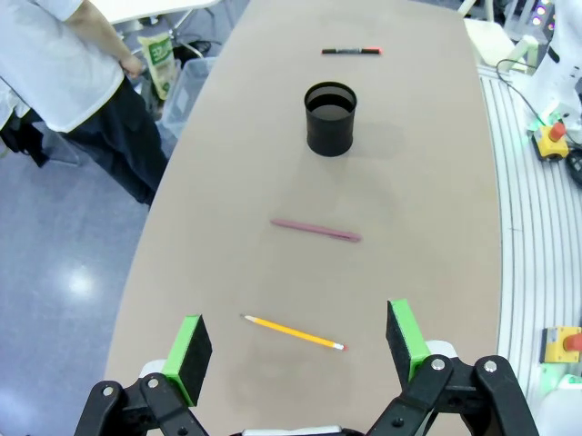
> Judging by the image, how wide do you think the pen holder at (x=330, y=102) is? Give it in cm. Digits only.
7.1
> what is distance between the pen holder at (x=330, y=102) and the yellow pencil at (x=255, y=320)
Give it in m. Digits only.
0.367
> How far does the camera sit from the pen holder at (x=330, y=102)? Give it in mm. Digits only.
523
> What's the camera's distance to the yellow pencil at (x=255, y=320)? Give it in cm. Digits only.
46.2
